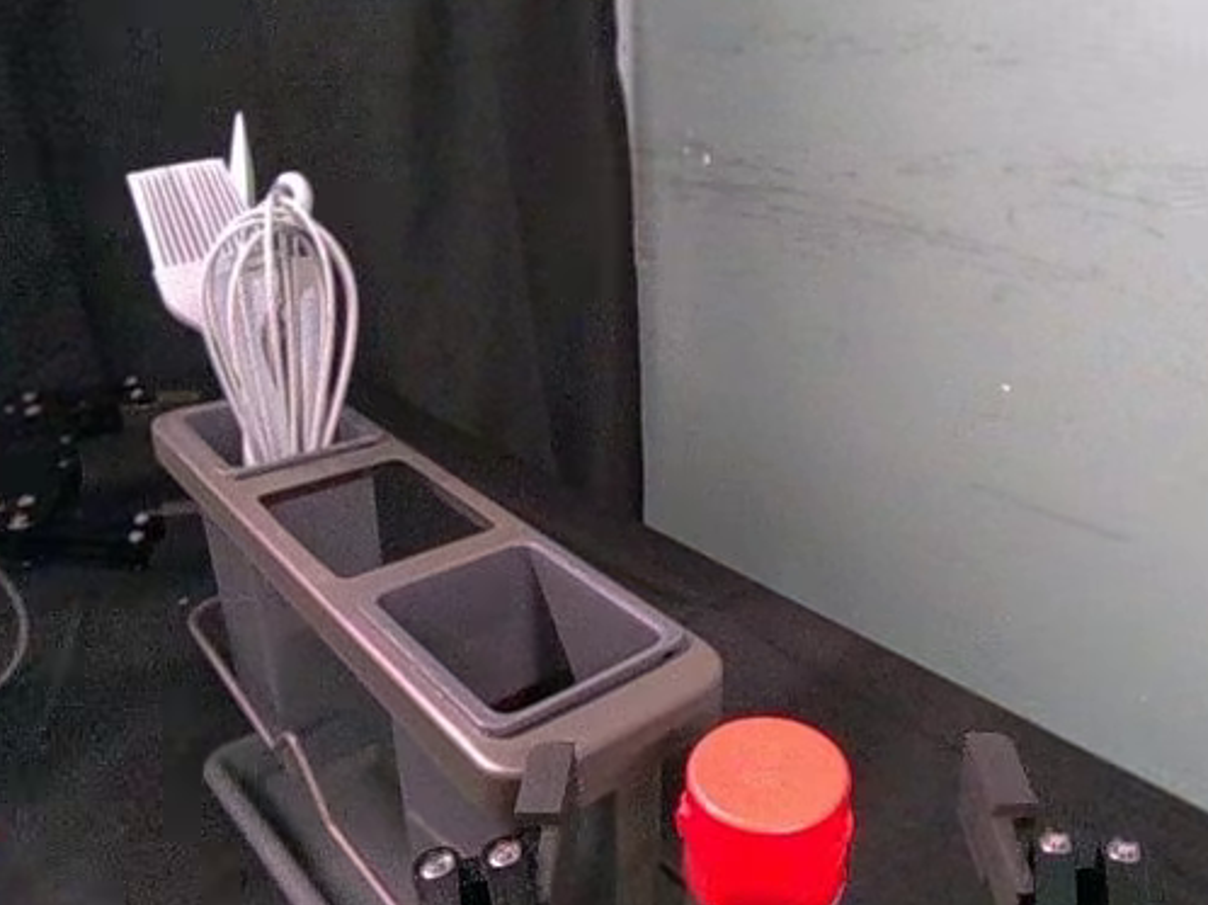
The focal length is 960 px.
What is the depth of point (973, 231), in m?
0.72
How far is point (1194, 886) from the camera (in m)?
0.36
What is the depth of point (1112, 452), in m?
0.69
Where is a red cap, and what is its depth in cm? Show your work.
Position in the image: (767, 814)
Endpoints: (675, 824), (855, 824)
Apparent span = 855 − 675 = 180 px
True span ≈ 3.2 cm
Depth = focal length × true span / apparent span = 960 × 3.2 / 180 = 17.1 cm
